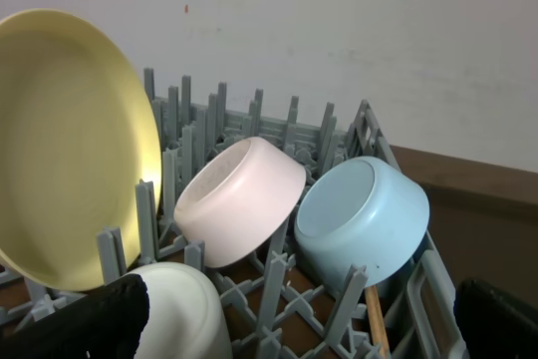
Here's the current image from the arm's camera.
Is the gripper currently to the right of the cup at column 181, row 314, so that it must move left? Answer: yes
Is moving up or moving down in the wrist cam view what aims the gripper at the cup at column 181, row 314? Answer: down
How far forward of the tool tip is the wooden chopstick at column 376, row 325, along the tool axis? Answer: 105 mm
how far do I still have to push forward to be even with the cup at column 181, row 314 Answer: 31 mm
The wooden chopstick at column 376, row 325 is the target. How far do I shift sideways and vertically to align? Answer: 61 mm right, 140 mm down
